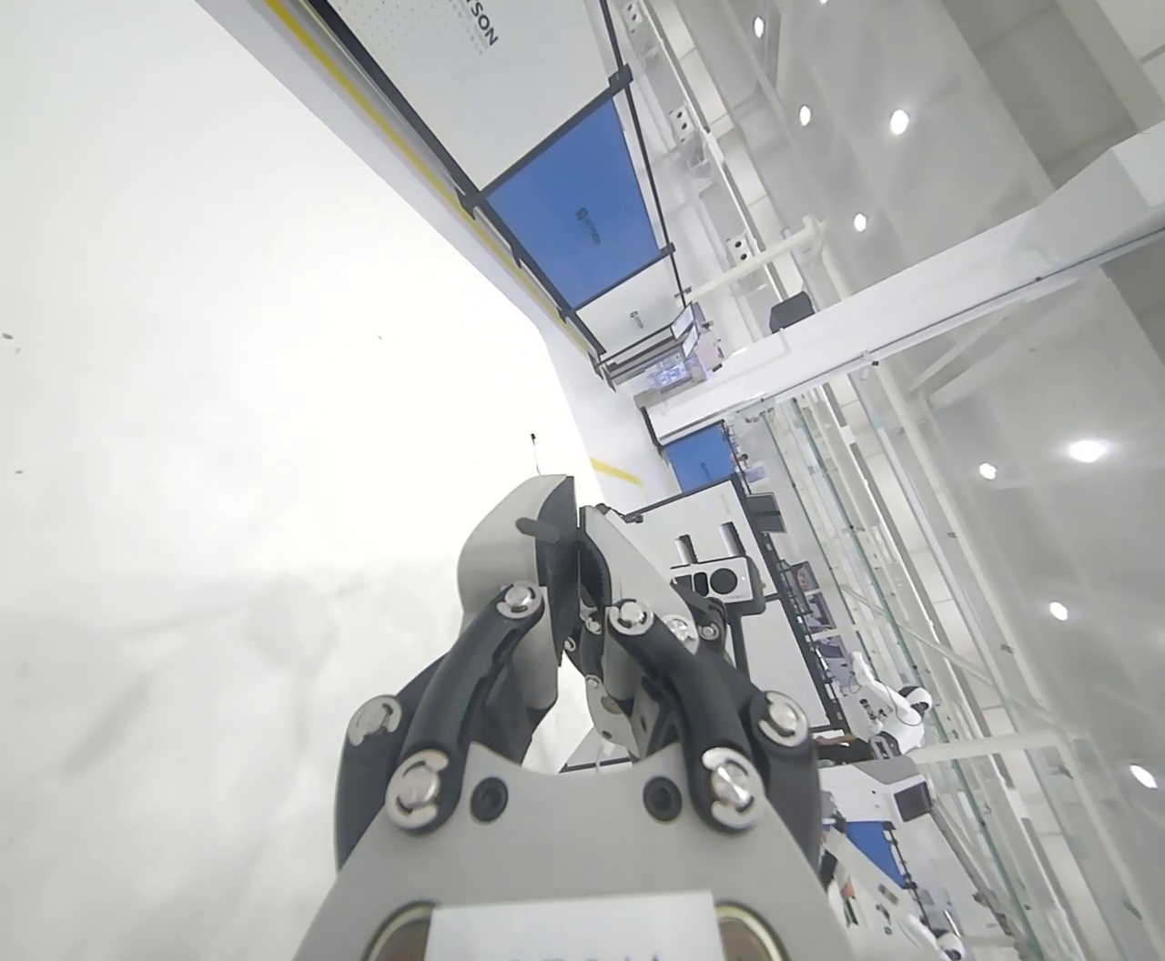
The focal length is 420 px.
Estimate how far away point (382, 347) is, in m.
0.329
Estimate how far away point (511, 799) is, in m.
0.062
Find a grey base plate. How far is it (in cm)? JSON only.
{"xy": [565, 819], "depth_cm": 5.9}
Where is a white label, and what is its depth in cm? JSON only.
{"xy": [575, 929], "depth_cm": 4.7}
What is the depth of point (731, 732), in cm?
6.7
